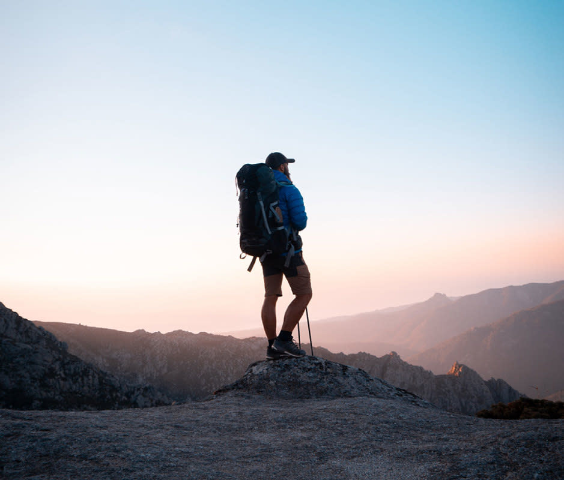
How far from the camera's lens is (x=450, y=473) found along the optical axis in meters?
3.02

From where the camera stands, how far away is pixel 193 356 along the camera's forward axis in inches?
2357

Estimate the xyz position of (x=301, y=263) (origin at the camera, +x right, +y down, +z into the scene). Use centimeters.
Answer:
(36, 42, 705)

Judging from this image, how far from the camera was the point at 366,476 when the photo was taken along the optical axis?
3.17 meters

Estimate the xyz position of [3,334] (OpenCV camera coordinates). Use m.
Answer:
(-21.30, 7.23, 29.58)

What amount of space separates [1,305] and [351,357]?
56781mm

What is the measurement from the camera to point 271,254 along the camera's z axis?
22.6 feet

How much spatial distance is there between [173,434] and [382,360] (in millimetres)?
75603

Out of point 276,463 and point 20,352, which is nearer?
point 276,463

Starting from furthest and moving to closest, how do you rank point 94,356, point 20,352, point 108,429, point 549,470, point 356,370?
point 94,356 > point 20,352 > point 356,370 > point 108,429 > point 549,470

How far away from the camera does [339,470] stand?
3295 mm

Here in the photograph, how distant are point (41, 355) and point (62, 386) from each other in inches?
122

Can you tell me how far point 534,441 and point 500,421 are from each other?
1.80 metres

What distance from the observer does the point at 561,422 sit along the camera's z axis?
3982 millimetres

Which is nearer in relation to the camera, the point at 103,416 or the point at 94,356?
the point at 103,416

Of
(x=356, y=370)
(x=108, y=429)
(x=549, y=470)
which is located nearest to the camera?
(x=549, y=470)

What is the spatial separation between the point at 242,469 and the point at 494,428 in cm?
289

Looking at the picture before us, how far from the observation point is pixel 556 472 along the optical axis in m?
2.75

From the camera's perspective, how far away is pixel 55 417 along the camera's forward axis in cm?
434

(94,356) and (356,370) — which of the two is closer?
(356,370)

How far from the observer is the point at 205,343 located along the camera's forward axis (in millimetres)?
62469

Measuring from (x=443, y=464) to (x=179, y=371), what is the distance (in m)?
59.1

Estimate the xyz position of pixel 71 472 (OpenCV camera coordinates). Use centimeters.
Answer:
(-160, 177, 295)
